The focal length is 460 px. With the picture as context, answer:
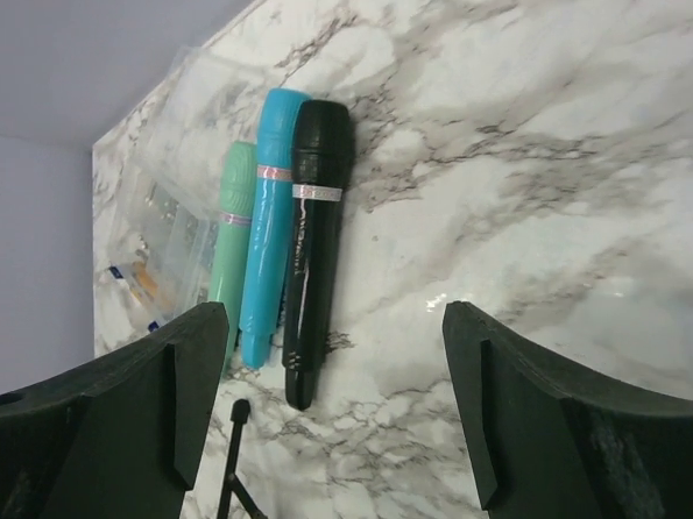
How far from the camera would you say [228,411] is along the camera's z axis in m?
0.46

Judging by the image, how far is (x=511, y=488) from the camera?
0.09 metres

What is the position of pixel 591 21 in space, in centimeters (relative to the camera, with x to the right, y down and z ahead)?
(13.0, -12.7, 23.7)

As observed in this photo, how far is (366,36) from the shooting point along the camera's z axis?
0.34 m

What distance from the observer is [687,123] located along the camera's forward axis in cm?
20.7

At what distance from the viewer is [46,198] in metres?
0.74

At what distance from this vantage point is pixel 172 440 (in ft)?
0.34

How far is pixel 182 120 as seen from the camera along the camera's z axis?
540 mm

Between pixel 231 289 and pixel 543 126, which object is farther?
pixel 231 289

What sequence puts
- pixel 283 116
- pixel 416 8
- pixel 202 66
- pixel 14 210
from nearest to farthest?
pixel 416 8 → pixel 283 116 → pixel 202 66 → pixel 14 210

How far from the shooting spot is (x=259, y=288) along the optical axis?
1.250 ft

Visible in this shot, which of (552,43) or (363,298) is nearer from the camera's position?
(552,43)

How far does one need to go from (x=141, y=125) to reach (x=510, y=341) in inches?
25.21

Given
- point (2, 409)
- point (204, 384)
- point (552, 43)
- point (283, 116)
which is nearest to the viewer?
point (2, 409)

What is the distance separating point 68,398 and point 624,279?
23.6cm

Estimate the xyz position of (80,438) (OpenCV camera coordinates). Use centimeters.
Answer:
(-4.1, 2.7, 7.0)

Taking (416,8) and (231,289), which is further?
(231,289)

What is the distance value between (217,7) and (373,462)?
0.45 m

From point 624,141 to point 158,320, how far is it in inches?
17.86

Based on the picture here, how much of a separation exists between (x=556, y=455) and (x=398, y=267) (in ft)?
0.82

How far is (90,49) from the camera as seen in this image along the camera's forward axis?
0.51 m

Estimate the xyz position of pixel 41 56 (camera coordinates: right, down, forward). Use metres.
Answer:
(-0.349, -0.233, 0.520)

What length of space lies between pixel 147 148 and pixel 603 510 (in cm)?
64.4
